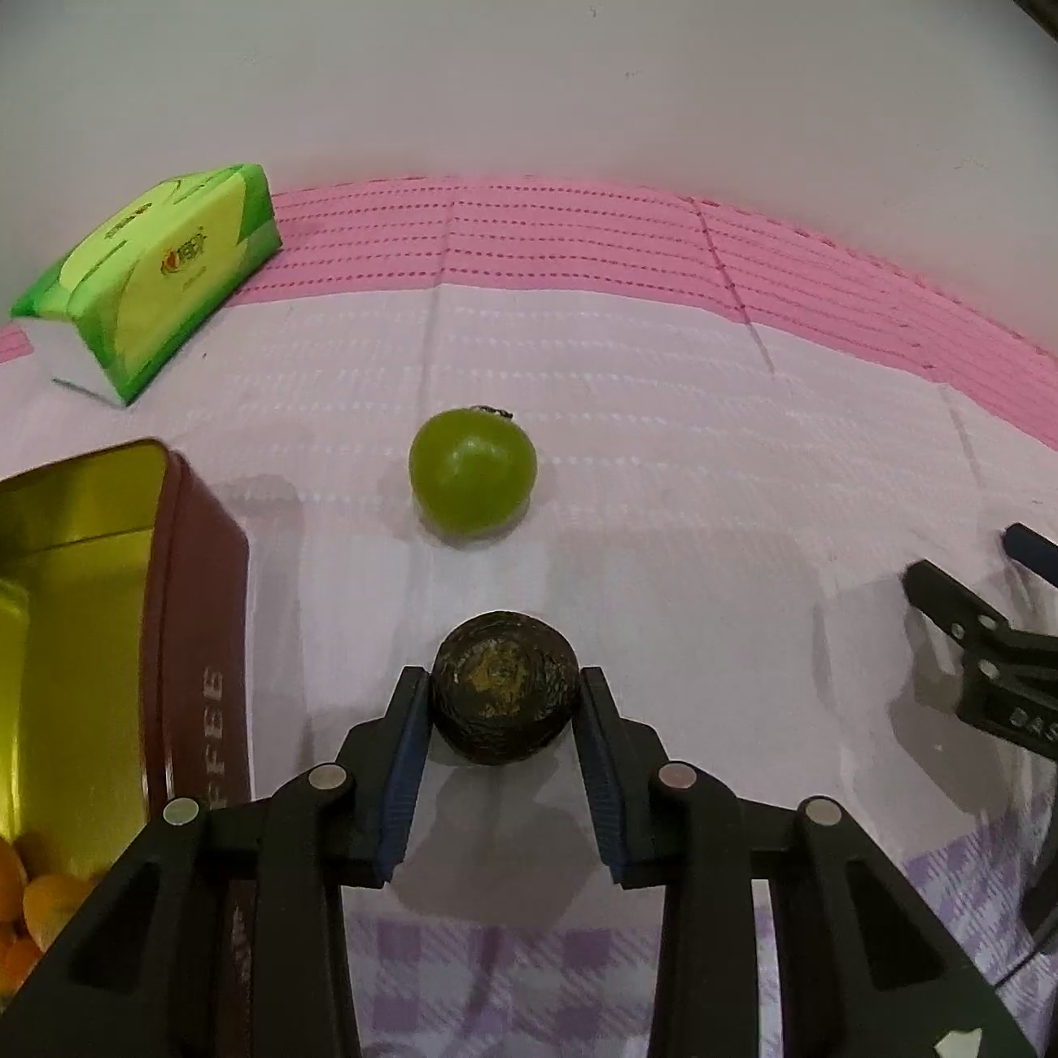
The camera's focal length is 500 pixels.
Query: How much is the width of the green fruit at pixel (472, 465)?
A. 9.1 cm
B. 14.4 cm
C. 3.6 cm
D. 5.8 cm
Result: C
Query: How far is the green fruit at pixel (472, 465) away from the dark brown round fruit at pixel (504, 670)?
A. 11.5 cm
B. 2.7 cm
C. 1.3 cm
D. 5.6 cm
Result: D
Query: At what distance from the camera does the green tissue pack appear?
A. 8.7 cm
B. 14.7 cm
Result: B
